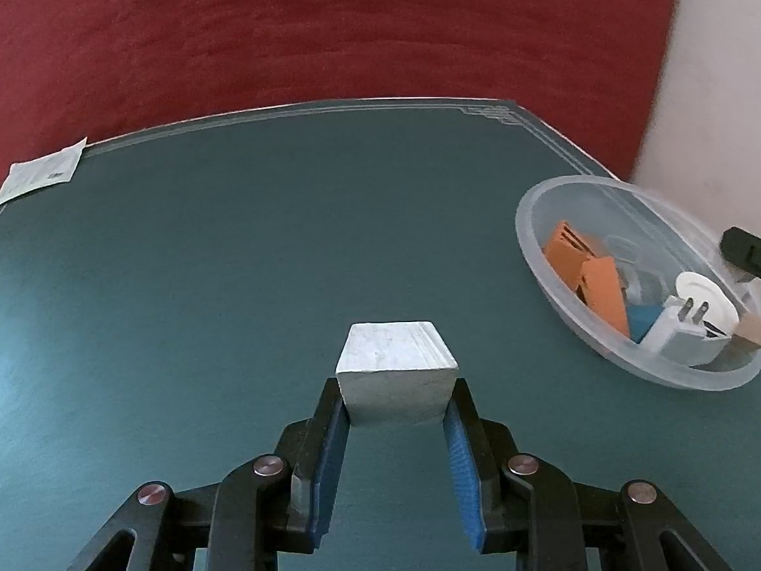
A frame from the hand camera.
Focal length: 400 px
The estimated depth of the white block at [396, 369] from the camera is 10.0 cm.
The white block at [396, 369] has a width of 3.1 cm.
